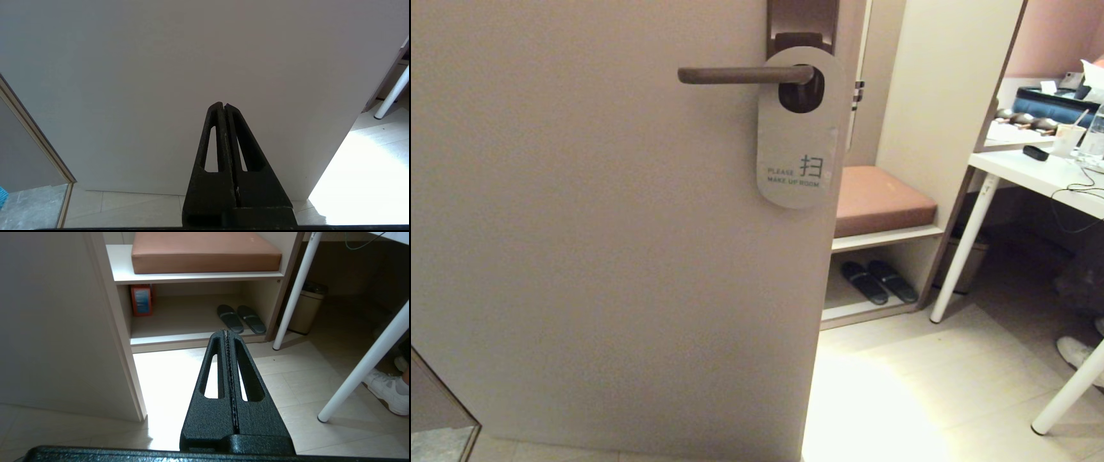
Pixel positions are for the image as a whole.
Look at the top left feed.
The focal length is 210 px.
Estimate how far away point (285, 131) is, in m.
0.595
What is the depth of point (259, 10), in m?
0.393
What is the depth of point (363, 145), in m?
1.083
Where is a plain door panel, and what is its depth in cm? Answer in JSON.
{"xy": [192, 64], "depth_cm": 47.8}
